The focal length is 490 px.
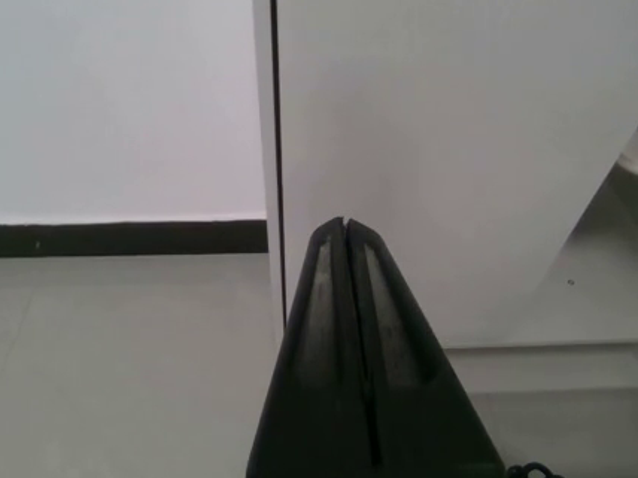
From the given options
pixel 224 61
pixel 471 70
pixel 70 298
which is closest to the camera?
pixel 471 70

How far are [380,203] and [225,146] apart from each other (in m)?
0.356

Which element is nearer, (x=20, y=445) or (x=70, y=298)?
(x=20, y=445)

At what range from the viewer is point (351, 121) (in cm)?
33.8

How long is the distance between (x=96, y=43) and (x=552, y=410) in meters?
0.773

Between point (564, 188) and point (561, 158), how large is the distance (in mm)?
34

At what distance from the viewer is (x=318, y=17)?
0.286 meters

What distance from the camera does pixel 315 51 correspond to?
0.986ft

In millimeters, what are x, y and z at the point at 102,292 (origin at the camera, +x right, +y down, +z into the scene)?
(-347, 85, 754)

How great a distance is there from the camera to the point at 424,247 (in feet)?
1.434

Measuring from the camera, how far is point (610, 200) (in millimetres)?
712

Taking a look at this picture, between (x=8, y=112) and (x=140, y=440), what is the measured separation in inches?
18.40

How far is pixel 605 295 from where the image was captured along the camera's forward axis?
61.8 cm

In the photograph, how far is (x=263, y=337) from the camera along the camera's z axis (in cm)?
72.0

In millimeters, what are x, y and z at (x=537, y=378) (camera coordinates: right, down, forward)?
(312, 201, 692)

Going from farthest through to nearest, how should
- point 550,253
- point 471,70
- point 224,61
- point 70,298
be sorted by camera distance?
point 70,298 → point 224,61 → point 550,253 → point 471,70

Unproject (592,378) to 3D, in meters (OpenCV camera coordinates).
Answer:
(0.395, 0.203, 0.700)

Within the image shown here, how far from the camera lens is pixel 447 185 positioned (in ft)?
1.272

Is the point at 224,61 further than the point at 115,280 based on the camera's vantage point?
No

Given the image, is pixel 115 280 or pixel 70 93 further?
pixel 115 280

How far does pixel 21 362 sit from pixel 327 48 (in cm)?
65.3

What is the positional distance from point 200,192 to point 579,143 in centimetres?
52.5

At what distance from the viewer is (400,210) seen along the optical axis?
15.86 inches
